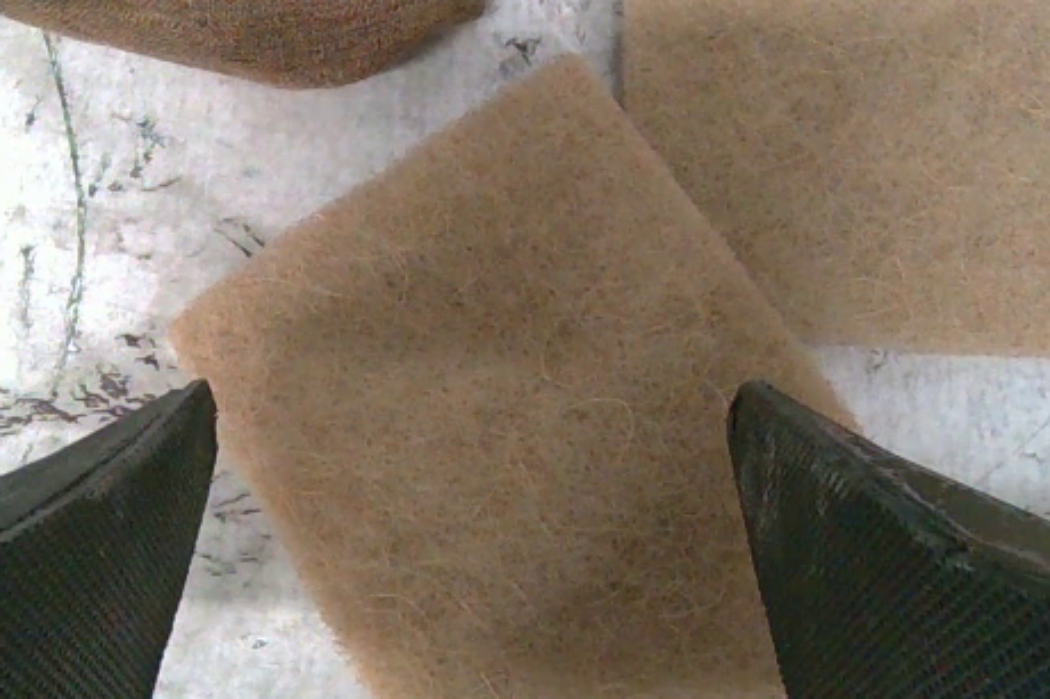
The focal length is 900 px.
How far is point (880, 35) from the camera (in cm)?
18.9
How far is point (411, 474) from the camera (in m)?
0.16
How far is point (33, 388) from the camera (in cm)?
17.7
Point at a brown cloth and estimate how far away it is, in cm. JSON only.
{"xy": [477, 369], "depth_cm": 16.7}
